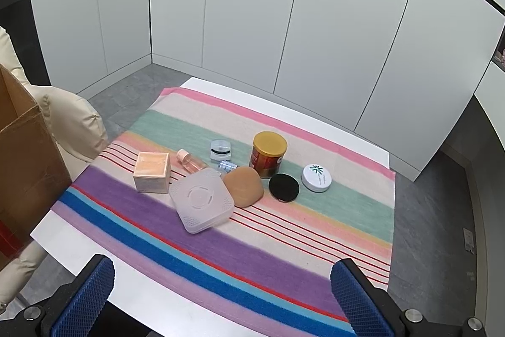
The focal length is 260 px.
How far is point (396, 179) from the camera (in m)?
1.133
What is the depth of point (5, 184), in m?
0.285
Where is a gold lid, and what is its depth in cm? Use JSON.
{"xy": [269, 153], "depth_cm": 40.9}
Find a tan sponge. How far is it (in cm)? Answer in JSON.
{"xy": [244, 186], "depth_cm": 41.1}
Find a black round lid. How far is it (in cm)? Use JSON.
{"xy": [284, 188], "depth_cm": 43.5}
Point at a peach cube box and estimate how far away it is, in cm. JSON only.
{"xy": [152, 171], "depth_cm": 38.7}
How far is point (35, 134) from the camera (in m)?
0.300
